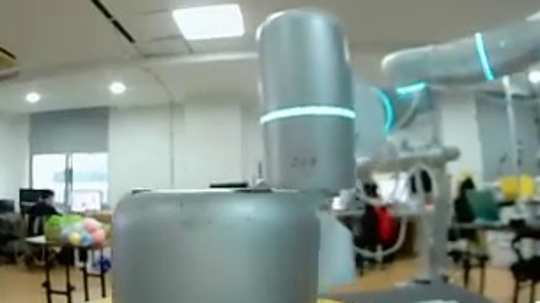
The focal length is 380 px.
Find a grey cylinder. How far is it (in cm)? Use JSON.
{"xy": [303, 48], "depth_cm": 35.7}
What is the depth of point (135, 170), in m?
5.033
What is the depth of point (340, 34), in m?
0.377
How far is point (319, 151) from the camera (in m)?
0.344
